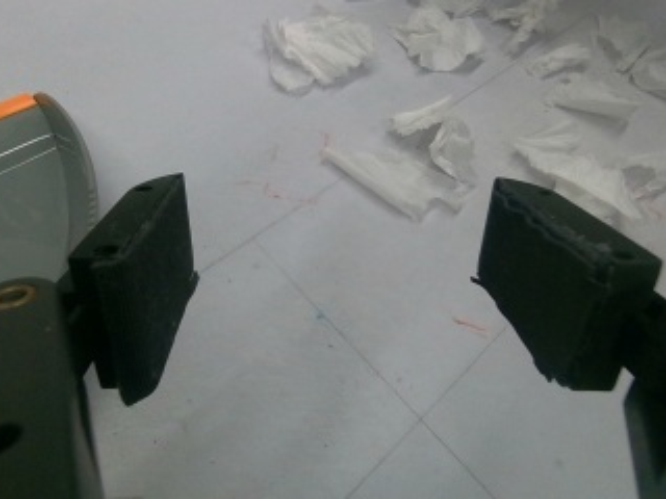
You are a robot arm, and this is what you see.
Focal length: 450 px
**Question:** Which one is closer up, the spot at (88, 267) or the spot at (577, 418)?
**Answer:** spot at (88, 267)

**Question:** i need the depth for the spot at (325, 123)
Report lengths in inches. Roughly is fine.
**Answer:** 9

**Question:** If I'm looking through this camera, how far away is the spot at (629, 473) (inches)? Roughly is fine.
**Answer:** 6

